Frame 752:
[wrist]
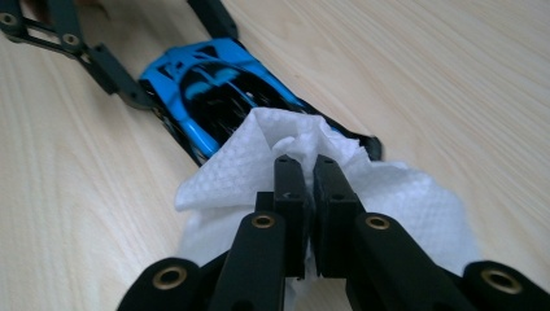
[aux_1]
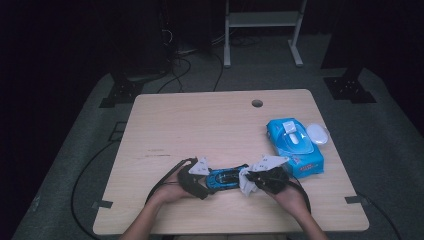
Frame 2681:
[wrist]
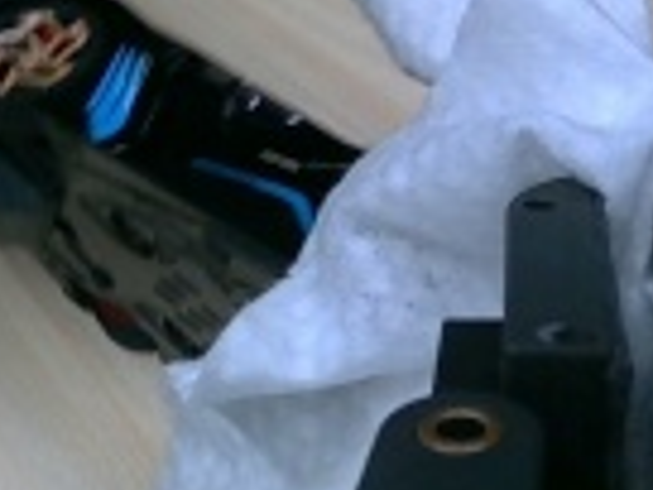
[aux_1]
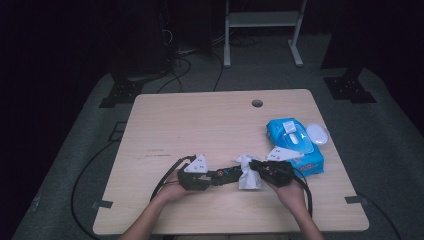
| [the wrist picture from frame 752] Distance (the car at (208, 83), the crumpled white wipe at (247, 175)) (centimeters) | 8.3 |
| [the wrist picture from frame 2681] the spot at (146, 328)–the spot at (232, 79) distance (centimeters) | 5.5 |
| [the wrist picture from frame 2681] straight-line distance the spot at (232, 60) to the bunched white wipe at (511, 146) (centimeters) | 15.7 |
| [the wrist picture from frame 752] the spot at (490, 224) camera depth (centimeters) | 14.8 |
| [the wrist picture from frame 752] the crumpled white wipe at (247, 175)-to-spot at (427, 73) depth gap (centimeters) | 11.4 |
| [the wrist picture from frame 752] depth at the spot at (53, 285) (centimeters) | 12.1 |
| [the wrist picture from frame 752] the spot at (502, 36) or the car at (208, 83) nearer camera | car at (208, 83) |
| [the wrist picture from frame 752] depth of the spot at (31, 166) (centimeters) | 15.0 |
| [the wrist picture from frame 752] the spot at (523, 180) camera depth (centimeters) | 16.3 |
